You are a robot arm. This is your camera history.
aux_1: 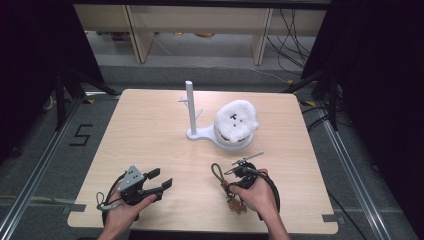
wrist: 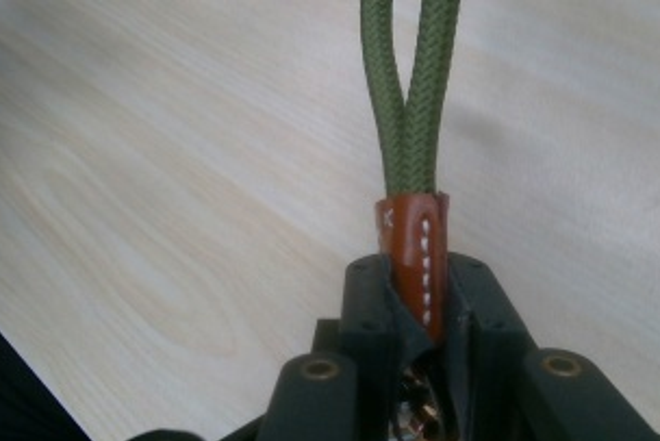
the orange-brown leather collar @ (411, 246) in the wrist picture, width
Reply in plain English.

The orange-brown leather collar @ (411, 246) in the wrist picture is roughly 1.0 cm across.

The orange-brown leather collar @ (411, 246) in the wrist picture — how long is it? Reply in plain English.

Measured along its longest side, the orange-brown leather collar @ (411, 246) in the wrist picture is about 2.2 cm.

